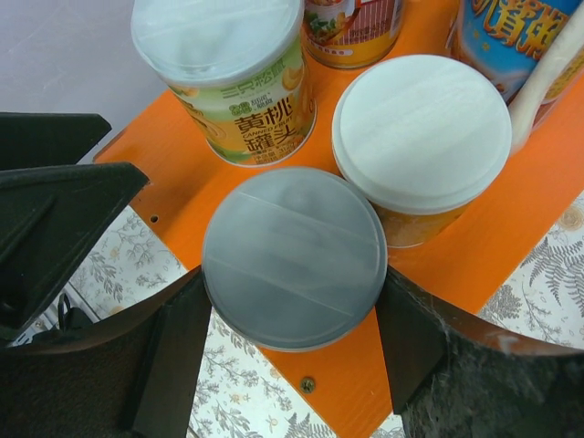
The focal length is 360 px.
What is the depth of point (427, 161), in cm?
12.7
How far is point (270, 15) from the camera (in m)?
0.140
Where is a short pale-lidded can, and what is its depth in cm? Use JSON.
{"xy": [294, 257], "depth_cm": 12.4}
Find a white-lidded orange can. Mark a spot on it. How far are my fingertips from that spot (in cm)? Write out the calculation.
Where the fingertips would meet: pixel (293, 267), depth ≈ 14.9 cm
White-lidded orange can: pixel (422, 128), depth ≈ 13.0 cm
Ahead = object depth - fingertip depth = 13.0 - 14.9 = -1.9 cm
Right of the fingertips ≈ 4.7 cm
Down from the fingertips ≈ -5.3 cm
Distance = √(ahead² + right² + down²) = √((-1.9)² + 4.7² + (-5.3)²) = 7.3 cm
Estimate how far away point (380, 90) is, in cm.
13.7
